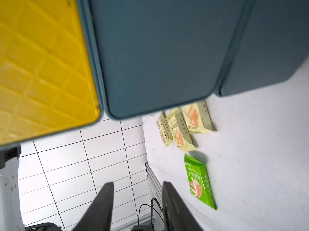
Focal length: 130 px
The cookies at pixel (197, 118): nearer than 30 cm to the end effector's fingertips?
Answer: yes
